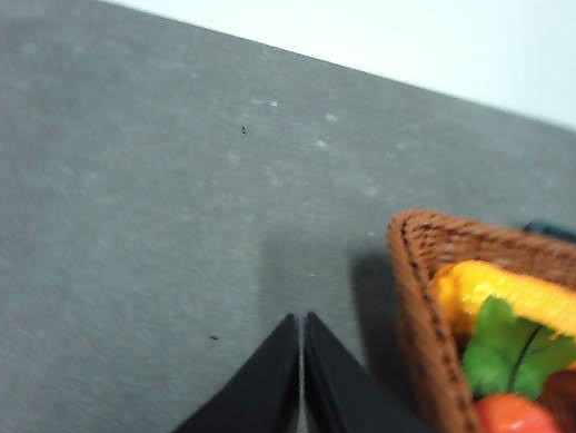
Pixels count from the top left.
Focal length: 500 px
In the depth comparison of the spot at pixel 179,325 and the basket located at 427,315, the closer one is the basket located at 427,315.
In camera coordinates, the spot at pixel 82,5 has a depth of 650 millimetres.
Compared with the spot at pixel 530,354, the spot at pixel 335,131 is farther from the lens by 308 millimetres.
